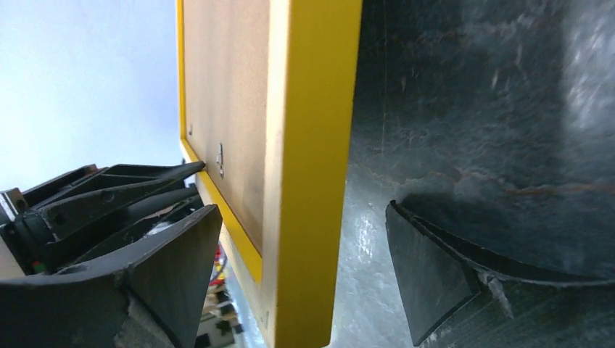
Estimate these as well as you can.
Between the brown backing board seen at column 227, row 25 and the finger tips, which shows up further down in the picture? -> The finger tips are further down in the picture.
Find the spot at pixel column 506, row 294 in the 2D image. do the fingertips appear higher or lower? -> The fingertips are higher in the 2D image.
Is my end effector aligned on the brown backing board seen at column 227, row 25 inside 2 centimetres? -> nope
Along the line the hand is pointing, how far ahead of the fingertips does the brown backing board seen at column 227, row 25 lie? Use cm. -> Ignoring sideways offset, the brown backing board seen at column 227, row 25 is ahead of the fingertips along the gripper's pointing direction by 11.4 centimetres.
